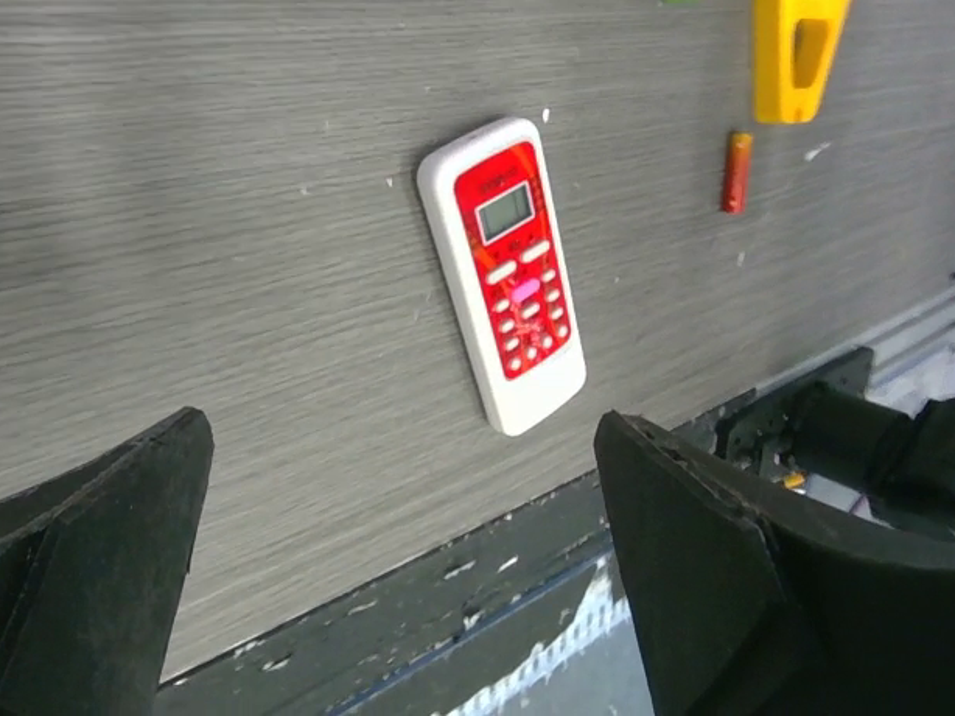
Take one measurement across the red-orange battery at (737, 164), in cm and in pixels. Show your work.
Real size ≈ 4.2 cm
Edge pixels: (732, 211), (742, 132)
Size in the image = sqrt((742 - 732)^2 + (211 - 132)^2) = 80 px
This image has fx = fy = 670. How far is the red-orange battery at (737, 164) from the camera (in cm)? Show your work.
Distance from the camera = focal length * real size / size in the image = 670 * 4.2 / 80 = 35.2 cm
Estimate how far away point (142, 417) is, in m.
0.22
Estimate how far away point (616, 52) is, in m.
0.30
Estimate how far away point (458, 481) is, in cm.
31.6
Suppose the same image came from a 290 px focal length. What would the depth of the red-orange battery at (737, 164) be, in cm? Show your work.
Distance from the camera = focal length * real size / size in the image = 290 * 4.2 / 80 = 15.2 cm
